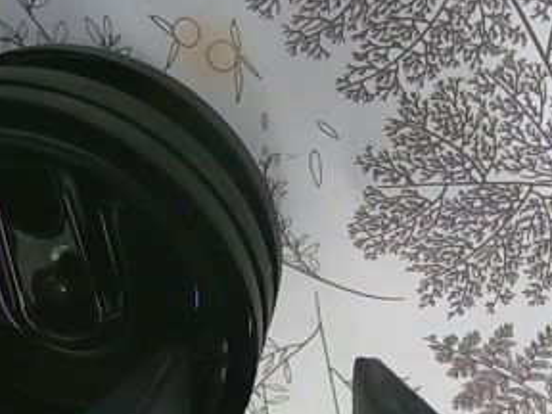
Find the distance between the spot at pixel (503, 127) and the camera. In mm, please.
170 millimeters from the camera.
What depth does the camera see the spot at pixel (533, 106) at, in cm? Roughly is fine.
17 centimeters.
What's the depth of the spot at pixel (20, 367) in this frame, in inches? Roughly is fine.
That's 7 inches.
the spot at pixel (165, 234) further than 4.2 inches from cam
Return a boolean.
True
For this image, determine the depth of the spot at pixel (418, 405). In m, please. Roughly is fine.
The camera is 0.11 meters from the spot at pixel (418, 405).
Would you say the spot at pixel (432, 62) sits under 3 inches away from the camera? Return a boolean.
False
